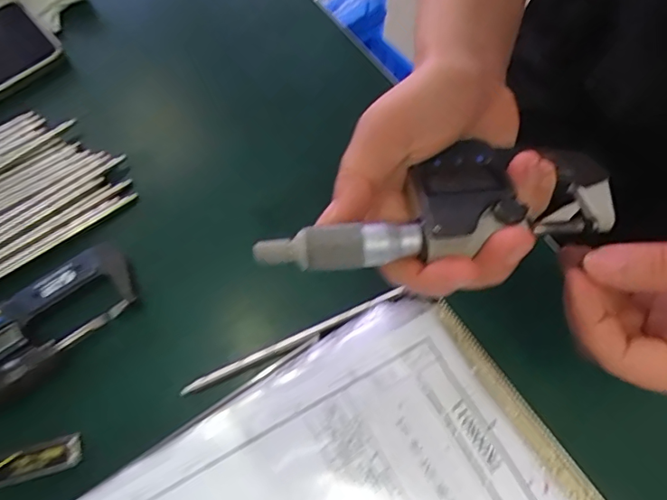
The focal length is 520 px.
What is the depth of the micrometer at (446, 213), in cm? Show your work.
Edge pixels: (252, 245), (609, 179)
Actual span ≈ 15.4 cm
Span in the image = √((609 - 252)² + (245 - 179)²) = 363 px
Distance = focal length · actual span / span in the image = 520 · 15.4 / 363 = 22.1 cm
